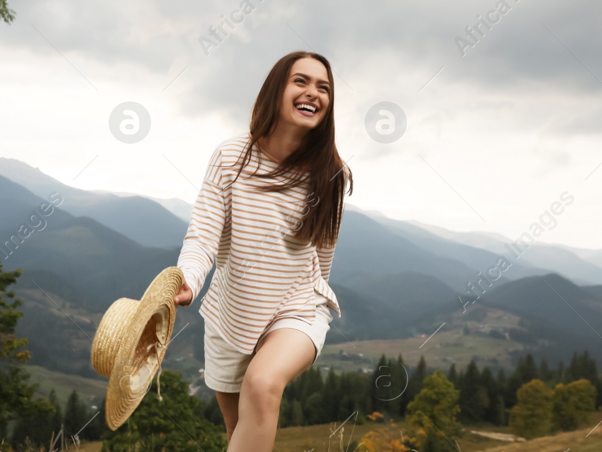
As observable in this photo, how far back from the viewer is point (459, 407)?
5493 cm

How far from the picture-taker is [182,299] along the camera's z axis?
2.53m

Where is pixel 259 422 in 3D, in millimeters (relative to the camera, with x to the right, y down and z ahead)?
(-169, 793, 2606)

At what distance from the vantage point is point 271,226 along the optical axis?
117 inches

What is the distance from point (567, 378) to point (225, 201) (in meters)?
68.0

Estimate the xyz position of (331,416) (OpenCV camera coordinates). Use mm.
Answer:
(2433, 15330, 52437)

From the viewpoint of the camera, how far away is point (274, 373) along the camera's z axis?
8.60 feet

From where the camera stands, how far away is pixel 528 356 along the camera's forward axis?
7177 cm

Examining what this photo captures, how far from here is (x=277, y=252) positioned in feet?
9.82

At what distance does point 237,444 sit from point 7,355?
59.5 feet

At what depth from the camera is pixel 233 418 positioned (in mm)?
3296

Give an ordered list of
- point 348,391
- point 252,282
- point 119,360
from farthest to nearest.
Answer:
point 348,391
point 252,282
point 119,360

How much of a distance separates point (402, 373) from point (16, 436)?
29.8 m

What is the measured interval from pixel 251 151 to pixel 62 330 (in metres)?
80.9

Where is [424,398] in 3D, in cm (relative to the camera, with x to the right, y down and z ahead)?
(1019, 1434, 5465)

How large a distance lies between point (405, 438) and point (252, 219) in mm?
3031

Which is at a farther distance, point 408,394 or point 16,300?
point 408,394

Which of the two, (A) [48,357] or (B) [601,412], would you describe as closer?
(B) [601,412]

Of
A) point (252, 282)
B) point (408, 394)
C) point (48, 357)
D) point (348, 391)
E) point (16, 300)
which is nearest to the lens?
point (252, 282)

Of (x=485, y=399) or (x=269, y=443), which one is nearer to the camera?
(x=269, y=443)

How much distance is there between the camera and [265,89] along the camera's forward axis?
3158 mm

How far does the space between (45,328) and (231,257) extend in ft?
265

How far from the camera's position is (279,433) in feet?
158
